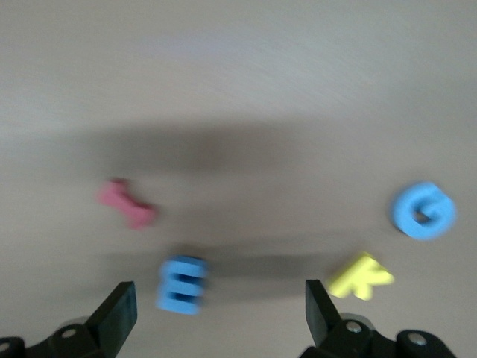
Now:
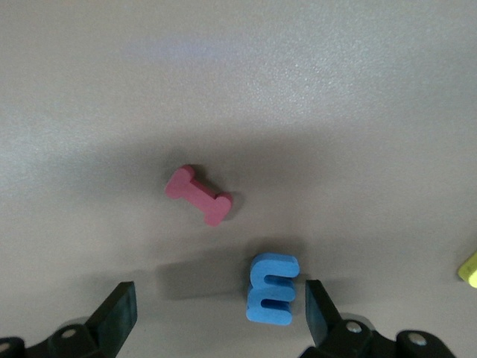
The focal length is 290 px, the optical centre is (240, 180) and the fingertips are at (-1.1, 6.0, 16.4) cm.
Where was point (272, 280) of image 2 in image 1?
[181, 278]
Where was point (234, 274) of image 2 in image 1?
[149, 271]
